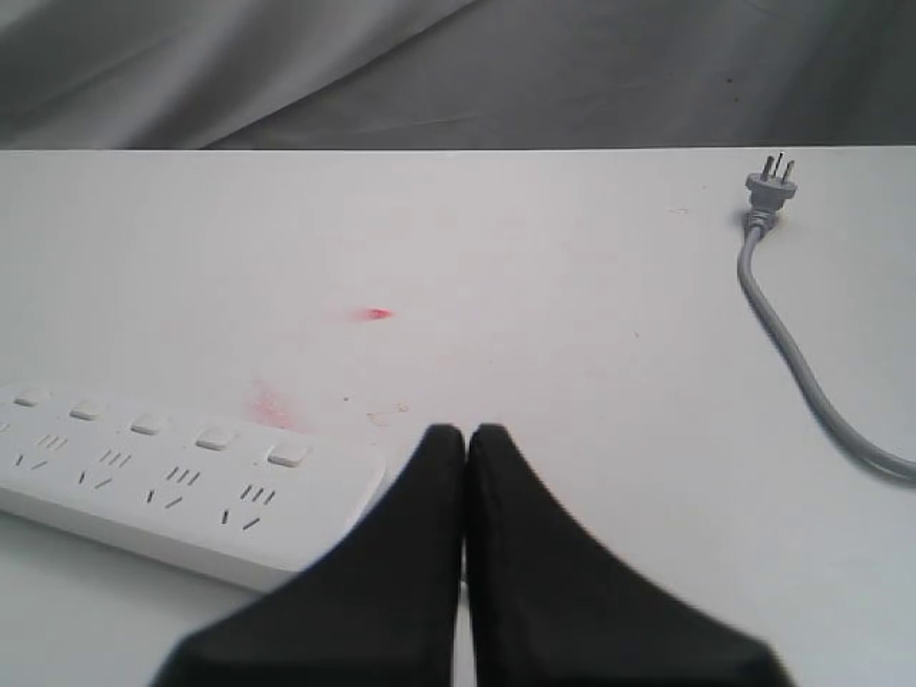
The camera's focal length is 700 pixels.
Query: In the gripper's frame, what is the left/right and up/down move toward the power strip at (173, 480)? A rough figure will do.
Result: left: 13 centimetres, down: 11 centimetres
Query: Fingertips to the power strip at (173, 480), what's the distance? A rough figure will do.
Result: 25 centimetres
